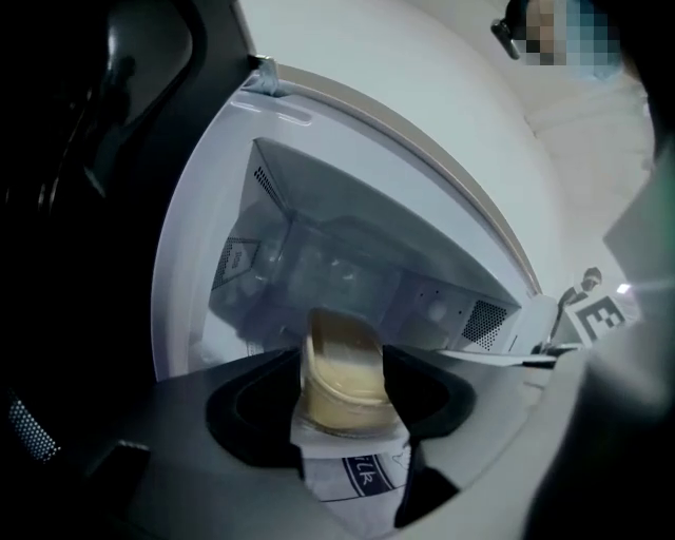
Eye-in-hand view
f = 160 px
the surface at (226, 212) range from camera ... 64mm.
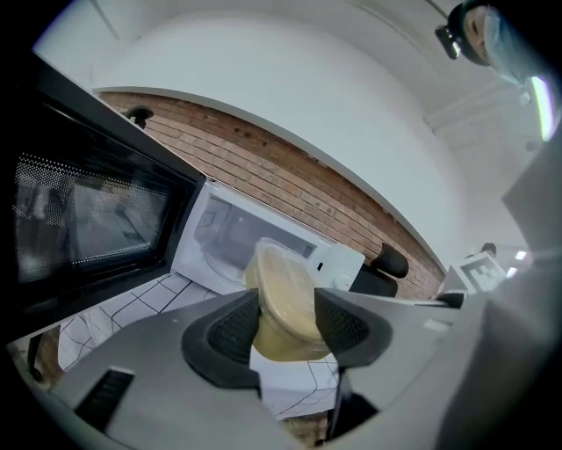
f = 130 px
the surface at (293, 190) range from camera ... 749mm.
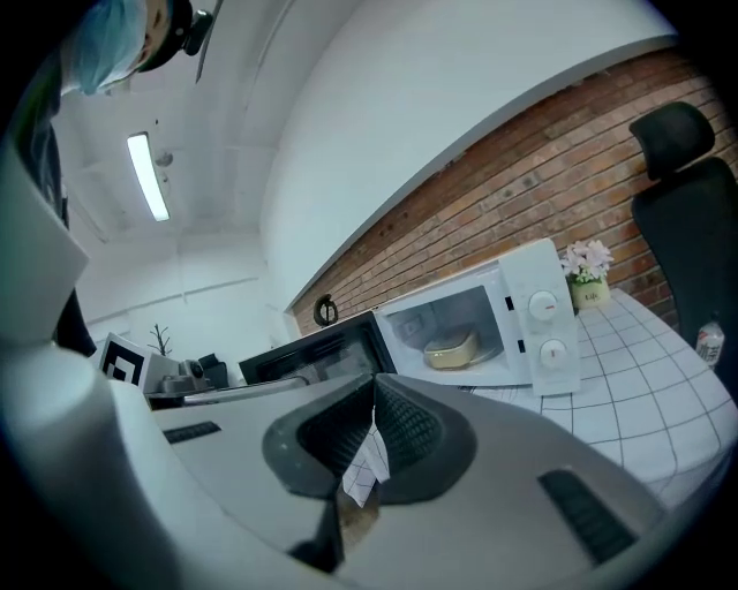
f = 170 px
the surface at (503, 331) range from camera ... 256mm.
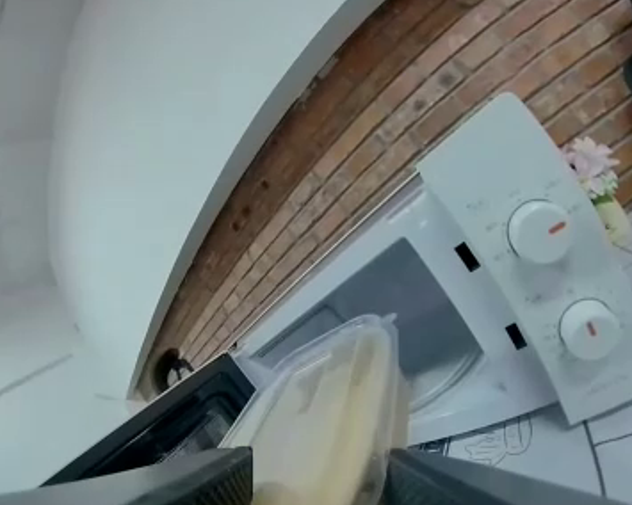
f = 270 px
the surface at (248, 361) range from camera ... 361mm.
